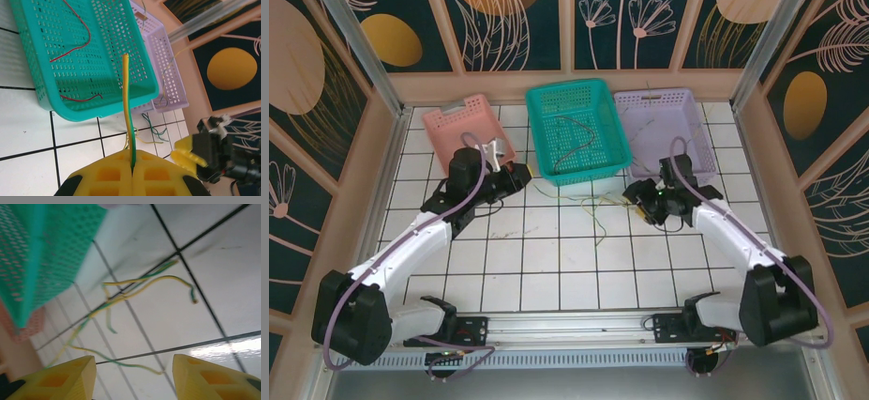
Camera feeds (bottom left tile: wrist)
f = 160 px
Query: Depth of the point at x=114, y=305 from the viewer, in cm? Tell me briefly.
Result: Estimated at 25.2 centimetres.
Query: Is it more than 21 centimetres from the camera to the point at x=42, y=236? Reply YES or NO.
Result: NO
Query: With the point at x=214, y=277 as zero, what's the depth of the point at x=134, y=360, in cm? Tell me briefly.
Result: The point at x=134, y=360 sits 11.6 centimetres further back.
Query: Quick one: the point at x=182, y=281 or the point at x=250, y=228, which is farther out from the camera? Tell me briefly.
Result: The point at x=182, y=281, it's more distant.
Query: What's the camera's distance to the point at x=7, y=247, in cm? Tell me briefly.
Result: 30.1 centimetres, roughly.
